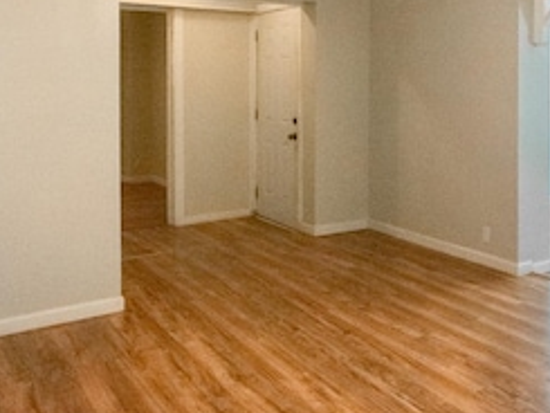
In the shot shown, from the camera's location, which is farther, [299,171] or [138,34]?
[138,34]

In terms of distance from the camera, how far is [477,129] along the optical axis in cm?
476

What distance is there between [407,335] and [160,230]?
11.6ft

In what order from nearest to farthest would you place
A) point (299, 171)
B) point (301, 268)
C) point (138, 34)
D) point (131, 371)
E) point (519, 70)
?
1. point (131, 371)
2. point (519, 70)
3. point (301, 268)
4. point (299, 171)
5. point (138, 34)

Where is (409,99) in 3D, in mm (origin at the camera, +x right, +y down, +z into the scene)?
(1169, -923, 5453)

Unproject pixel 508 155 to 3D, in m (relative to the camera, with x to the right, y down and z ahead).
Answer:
(1.70, -0.36, 4.48)

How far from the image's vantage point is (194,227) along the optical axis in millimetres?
6700

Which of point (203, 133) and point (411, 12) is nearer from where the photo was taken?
point (411, 12)

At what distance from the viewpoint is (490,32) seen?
14.8ft

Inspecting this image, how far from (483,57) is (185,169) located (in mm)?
3334

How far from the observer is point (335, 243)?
572 centimetres

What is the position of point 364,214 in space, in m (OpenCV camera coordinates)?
(0.88, 0.07, 6.19)

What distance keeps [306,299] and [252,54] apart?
11.1 feet

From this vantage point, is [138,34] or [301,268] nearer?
[301,268]

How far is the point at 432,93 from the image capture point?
5177 mm

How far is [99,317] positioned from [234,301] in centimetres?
77

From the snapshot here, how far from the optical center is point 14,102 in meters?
3.97

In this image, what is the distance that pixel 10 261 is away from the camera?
161 inches

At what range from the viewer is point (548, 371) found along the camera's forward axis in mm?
3034

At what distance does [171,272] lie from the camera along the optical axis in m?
5.19

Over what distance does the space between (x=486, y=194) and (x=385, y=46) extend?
5.77 feet

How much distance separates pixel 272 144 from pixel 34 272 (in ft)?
9.83

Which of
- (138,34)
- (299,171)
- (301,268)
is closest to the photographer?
(301,268)
